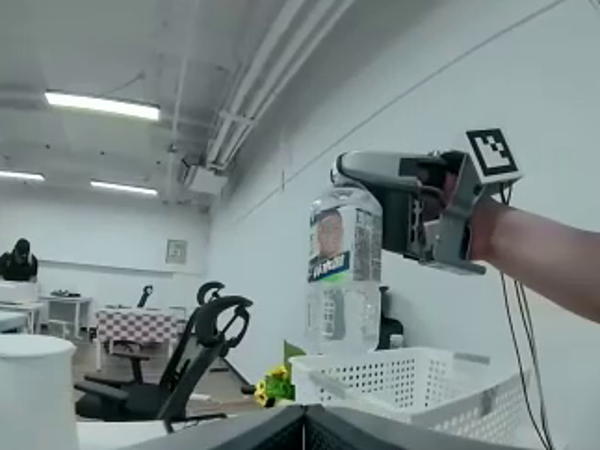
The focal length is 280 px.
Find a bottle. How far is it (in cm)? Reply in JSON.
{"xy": [346, 214], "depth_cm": 24.9}
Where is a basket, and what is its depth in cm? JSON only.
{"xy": [437, 389], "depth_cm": 54.8}
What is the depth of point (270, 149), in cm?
309.9
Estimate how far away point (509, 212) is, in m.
0.26
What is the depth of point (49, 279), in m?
4.72
